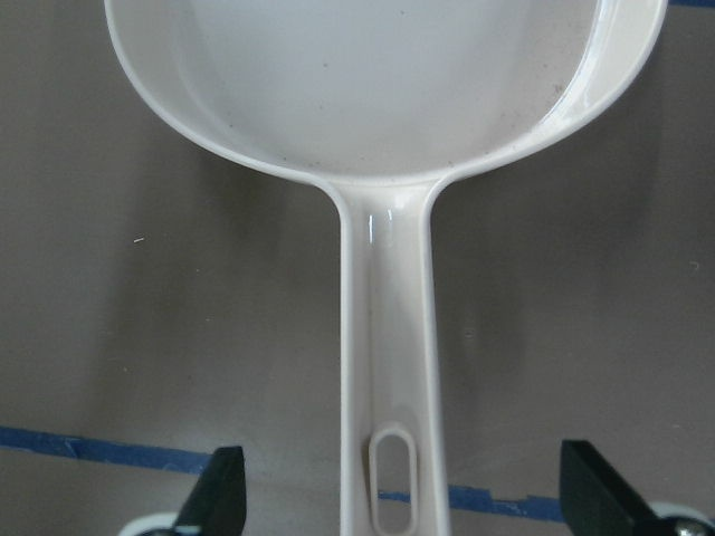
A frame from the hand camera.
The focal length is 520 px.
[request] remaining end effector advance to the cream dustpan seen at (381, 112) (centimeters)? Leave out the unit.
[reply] 9.1
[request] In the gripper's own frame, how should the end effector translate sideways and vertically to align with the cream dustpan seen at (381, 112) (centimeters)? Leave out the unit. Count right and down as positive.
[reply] [-0.2, -12.0]
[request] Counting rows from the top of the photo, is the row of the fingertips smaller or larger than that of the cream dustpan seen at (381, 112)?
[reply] larger
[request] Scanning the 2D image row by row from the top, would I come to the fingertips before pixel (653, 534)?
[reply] yes
